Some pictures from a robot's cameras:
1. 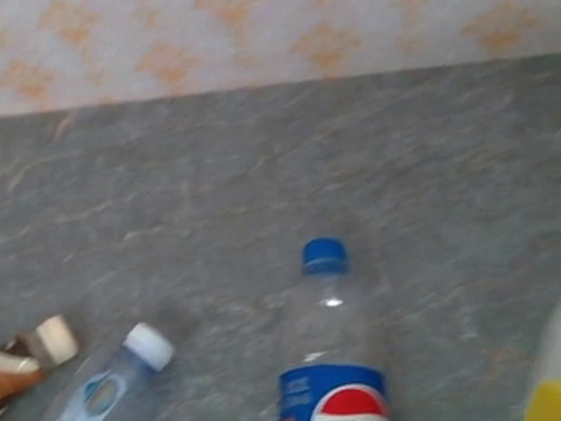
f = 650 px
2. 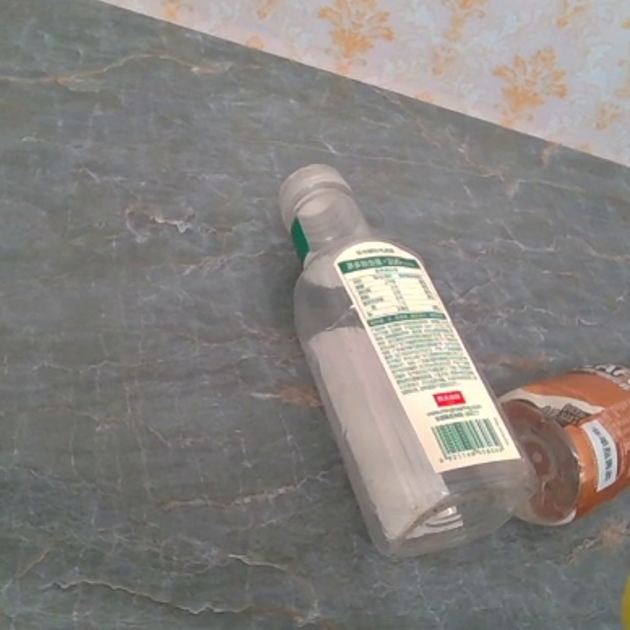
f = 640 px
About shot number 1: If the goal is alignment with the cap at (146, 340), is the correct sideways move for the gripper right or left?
Left.

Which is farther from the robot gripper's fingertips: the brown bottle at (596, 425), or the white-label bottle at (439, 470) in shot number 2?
The brown bottle.

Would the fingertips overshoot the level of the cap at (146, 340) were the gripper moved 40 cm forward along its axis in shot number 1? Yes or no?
Yes.

